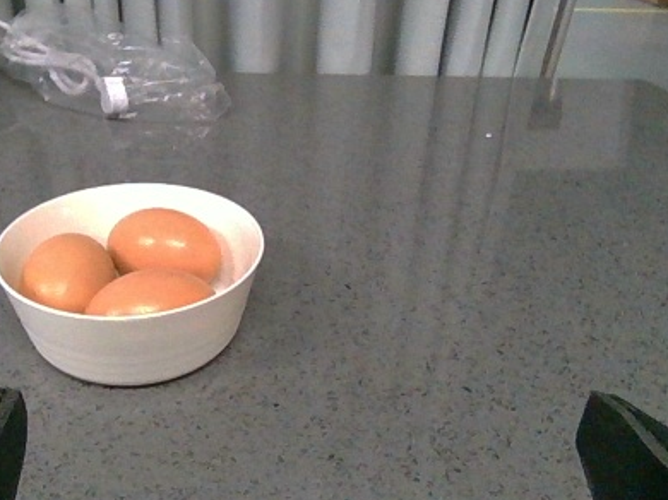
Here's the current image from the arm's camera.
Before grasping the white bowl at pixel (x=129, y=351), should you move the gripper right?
no
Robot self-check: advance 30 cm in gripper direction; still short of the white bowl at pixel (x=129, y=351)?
no
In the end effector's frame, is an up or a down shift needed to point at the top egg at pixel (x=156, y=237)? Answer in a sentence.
In the gripper frame, the vertical direction toward the top egg at pixel (x=156, y=237) is down.
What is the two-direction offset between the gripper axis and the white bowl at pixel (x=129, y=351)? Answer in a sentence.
The sideways and vertical offset from the gripper's axis to the white bowl at pixel (x=129, y=351) is 5.1 cm left and 9.8 cm down.
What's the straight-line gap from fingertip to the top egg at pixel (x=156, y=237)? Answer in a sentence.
Measured at the fingertips, my distance to the top egg at pixel (x=156, y=237) is 23.5 cm.
